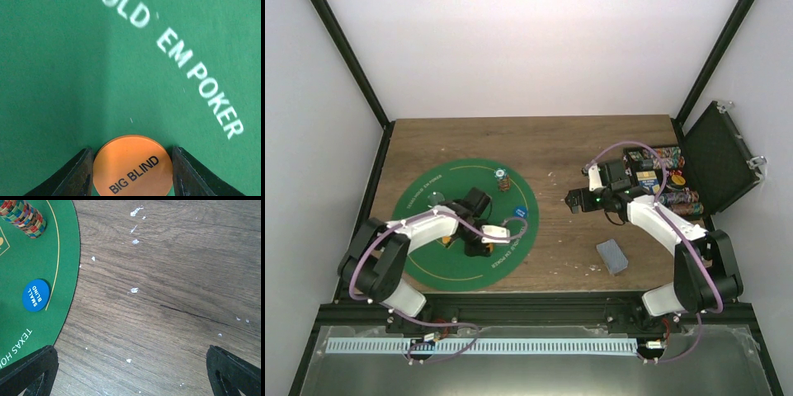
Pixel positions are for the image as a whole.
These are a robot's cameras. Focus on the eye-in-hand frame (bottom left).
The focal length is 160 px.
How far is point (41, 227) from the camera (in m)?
0.25
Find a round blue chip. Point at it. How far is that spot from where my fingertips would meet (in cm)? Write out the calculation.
Where the fingertips would meet: pixel (132, 355), depth ≈ 9.5 cm
Round blue chip: pixel (35, 295), depth ≈ 23.5 cm
Ahead = object depth - fingertip depth = 23.5 - 9.5 = 14.0 cm
Right of the fingertips ≈ -14.1 cm
Down from the fingertips ≈ -3.9 cm
Total distance = √(ahead² + right² + down²) = √(14.0² + (-14.1)² + (-3.9)²) = 20.2 cm
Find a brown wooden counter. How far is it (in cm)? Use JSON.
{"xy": [163, 302], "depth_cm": 19.0}
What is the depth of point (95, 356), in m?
0.20
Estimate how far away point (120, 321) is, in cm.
19.9
